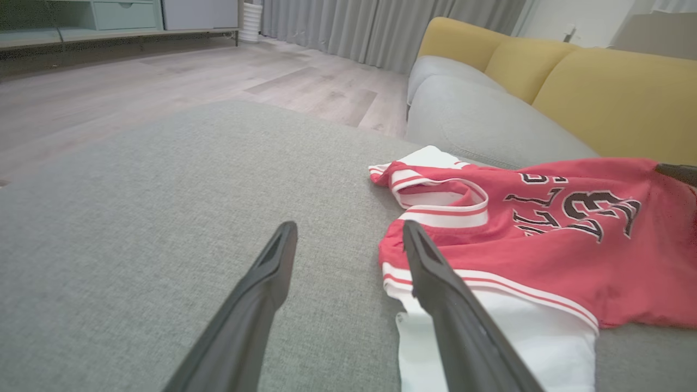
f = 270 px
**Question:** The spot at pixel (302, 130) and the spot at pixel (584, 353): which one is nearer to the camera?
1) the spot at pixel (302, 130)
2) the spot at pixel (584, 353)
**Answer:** 2)

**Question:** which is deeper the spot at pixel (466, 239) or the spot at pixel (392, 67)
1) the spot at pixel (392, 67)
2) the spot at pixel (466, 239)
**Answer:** 1)

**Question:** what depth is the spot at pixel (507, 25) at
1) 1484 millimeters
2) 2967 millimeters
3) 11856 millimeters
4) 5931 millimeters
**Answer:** 2)

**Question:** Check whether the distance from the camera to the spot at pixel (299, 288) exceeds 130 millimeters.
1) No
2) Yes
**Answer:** 2)

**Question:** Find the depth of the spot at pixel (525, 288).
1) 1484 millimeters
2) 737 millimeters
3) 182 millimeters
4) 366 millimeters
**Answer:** 3)

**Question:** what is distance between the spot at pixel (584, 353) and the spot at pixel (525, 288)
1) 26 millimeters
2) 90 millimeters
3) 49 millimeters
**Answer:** 3)

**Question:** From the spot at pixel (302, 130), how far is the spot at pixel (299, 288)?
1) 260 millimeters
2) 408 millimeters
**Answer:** 1)

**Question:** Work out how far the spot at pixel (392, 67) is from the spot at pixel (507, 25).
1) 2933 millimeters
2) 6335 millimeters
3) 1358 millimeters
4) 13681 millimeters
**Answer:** 3)

